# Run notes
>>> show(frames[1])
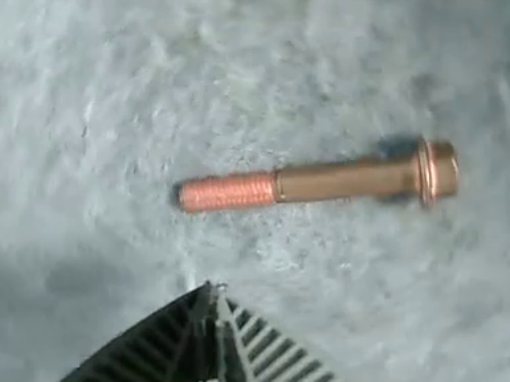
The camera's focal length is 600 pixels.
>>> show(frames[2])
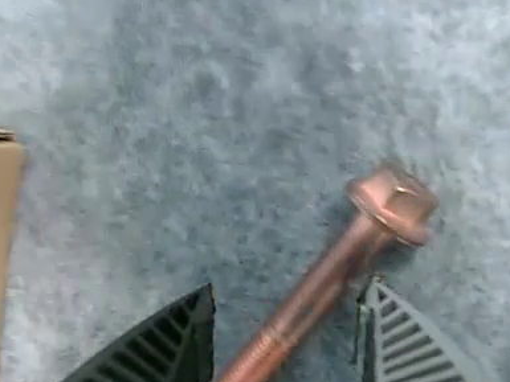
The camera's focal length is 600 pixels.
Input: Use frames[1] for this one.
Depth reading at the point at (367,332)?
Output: about 178 millimeters
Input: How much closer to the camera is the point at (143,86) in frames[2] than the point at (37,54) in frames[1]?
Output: 23 millimeters
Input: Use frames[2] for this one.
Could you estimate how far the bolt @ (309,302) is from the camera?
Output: about 137 millimeters
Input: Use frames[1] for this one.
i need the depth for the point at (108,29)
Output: about 169 millimeters
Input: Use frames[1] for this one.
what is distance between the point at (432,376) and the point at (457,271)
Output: about 34 millimeters
